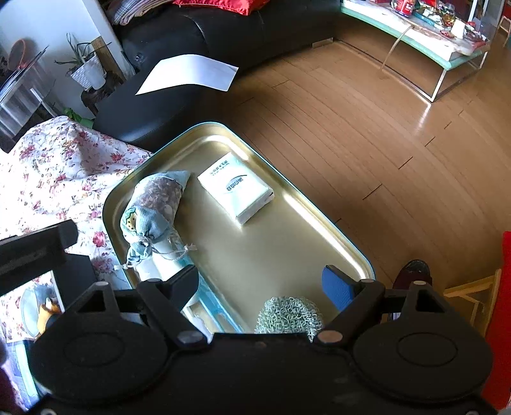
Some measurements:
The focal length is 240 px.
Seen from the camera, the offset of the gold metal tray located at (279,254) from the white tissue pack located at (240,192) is 3.9 cm right, 6.2 cm down and 0.5 cm back.
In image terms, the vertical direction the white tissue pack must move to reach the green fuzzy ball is down.
